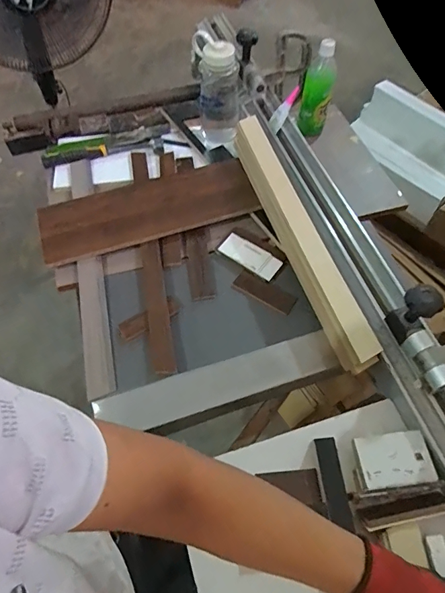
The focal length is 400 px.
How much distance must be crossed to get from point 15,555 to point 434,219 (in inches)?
69.67

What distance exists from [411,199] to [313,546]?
1.575m

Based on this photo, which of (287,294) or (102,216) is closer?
(287,294)

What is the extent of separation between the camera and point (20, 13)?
35.19 inches

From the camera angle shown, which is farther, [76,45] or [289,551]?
[76,45]

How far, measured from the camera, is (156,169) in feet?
2.917

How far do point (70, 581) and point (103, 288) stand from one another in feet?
1.849

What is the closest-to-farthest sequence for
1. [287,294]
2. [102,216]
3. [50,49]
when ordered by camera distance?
[287,294] < [102,216] < [50,49]

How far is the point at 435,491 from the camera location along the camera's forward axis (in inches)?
19.95

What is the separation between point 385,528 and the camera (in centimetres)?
48.5

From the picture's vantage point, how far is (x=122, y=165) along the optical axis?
0.895 metres

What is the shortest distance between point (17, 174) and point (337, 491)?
88.58 inches

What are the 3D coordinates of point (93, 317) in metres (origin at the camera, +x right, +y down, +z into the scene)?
(-0.236, 0.039, 0.726)

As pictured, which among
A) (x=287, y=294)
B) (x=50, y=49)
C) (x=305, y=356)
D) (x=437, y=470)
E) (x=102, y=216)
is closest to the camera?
(x=437, y=470)

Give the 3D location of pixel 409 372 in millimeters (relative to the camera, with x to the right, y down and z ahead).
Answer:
(266, 107, 565)

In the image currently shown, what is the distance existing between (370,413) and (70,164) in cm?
79.2

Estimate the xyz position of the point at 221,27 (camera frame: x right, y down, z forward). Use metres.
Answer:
(-0.003, -0.683, 1.013)

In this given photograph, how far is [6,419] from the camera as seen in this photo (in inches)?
7.98

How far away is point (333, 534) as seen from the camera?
1.198ft

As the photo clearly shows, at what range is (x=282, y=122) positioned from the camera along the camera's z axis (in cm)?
82.0

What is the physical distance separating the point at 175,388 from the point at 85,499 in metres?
0.391

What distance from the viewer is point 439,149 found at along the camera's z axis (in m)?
1.649

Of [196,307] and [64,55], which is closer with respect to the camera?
[196,307]
